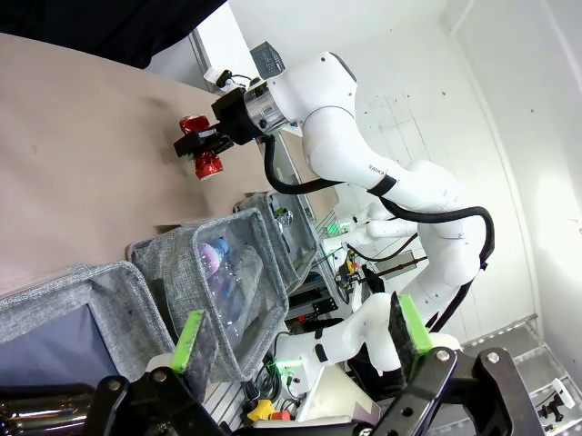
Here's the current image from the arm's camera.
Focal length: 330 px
distance camera pixel x=474, y=325
[metres] Round it.
3.4 m
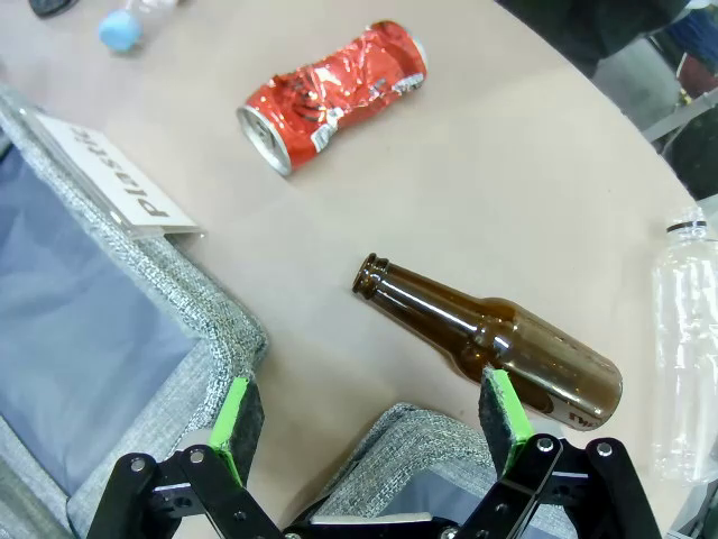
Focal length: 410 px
distance camera pixel x=572, y=197
[metres] Round it.
0.3 m
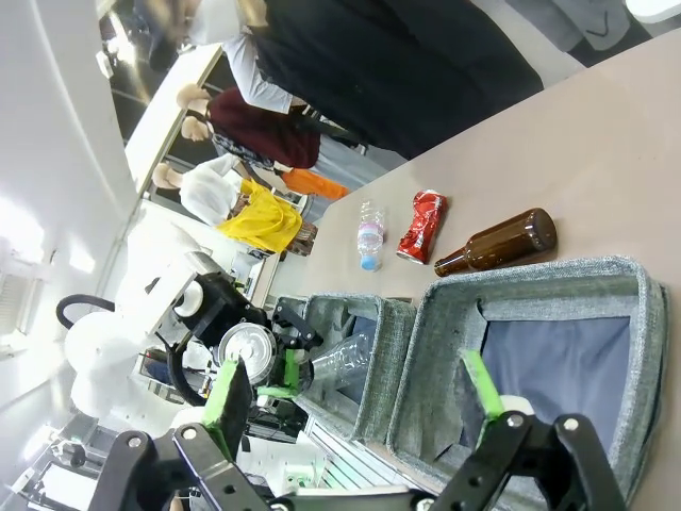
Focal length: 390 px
distance camera pixel x=241, y=195
[metres] Round it.
2.6 m
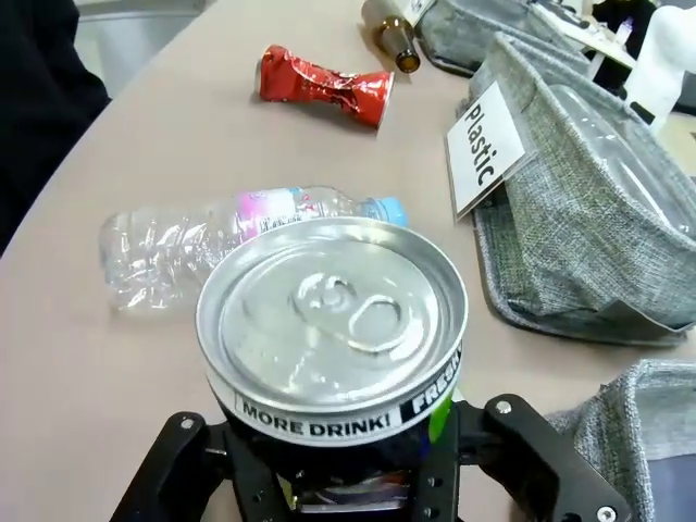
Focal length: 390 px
distance camera pixel x=154, y=22
[metres] Round it.
0.9 m
